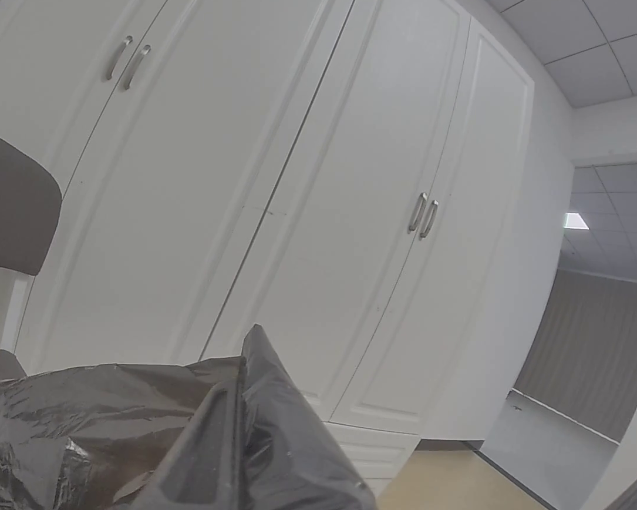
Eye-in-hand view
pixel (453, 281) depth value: 0.90 meters
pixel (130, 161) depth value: 0.50 meters
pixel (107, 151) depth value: 0.48 meters
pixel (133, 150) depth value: 0.50 meters
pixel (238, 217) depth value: 0.61 meters
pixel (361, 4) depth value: 0.67 meters
